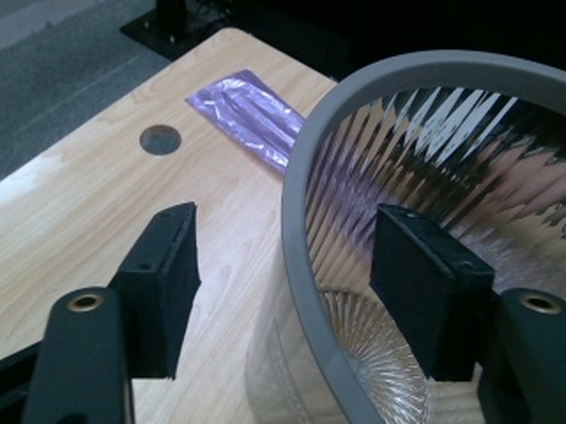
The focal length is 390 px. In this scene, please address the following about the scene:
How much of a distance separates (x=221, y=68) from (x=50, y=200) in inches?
11.61

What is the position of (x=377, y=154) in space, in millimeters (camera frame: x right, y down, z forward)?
(52, -32, 217)

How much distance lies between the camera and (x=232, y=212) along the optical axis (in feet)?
1.370

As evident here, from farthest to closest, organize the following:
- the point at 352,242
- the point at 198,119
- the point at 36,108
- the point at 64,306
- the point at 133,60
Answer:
the point at 133,60
the point at 36,108
the point at 198,119
the point at 352,242
the point at 64,306

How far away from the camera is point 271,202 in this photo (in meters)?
0.435

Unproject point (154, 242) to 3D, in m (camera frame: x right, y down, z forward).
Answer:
(-0.028, 0.007, 0.082)

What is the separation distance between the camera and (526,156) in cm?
21.7

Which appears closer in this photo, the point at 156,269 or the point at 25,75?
the point at 156,269

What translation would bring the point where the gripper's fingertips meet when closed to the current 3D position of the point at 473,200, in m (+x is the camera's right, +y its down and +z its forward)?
(0.110, -0.014, 0.119)

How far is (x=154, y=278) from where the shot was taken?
71 millimetres

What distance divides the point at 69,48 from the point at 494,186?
1.670m

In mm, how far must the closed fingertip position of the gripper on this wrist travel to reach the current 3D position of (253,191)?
327

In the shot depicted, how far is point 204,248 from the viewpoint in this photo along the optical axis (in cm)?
38.9

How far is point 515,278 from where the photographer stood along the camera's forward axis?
0.770 ft

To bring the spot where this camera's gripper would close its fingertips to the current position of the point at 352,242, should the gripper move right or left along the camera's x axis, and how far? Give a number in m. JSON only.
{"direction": "right", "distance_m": 0.044}

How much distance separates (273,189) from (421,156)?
0.780ft

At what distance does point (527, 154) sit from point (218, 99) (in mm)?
377

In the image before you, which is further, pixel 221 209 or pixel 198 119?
pixel 198 119

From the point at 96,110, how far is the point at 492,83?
136.7 cm

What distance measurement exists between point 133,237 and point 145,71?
4.164 feet

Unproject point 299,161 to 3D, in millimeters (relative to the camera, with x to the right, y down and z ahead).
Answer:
(5, -17, 134)

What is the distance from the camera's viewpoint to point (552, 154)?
211mm

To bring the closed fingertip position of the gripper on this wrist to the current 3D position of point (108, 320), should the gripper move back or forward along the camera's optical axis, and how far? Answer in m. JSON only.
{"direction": "back", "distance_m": 0.051}

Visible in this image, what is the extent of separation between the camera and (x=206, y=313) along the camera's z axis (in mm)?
354

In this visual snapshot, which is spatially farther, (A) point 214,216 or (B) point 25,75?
(B) point 25,75

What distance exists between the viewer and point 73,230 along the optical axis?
371mm

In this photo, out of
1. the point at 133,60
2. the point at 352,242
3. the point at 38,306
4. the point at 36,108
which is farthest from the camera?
the point at 133,60
